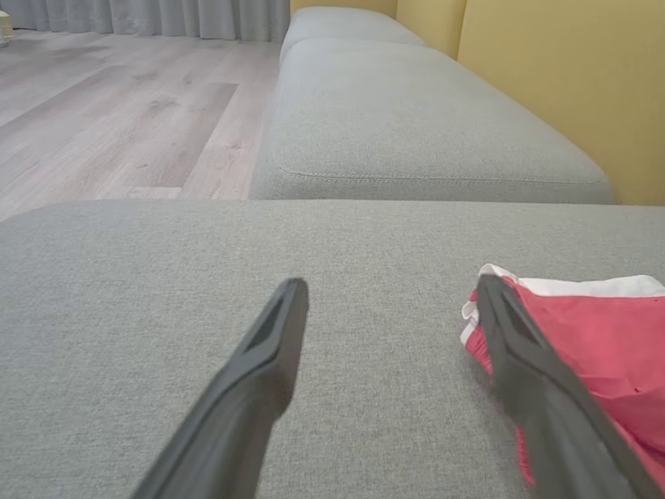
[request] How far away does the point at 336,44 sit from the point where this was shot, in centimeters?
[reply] 129.8 centimeters
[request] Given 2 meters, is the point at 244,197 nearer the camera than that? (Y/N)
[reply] Y
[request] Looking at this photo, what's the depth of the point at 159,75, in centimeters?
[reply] 239.3 centimeters
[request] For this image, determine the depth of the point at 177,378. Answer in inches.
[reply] 9.6 inches
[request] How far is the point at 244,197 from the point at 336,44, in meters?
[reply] 0.538 meters
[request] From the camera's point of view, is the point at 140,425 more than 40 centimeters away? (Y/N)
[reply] N
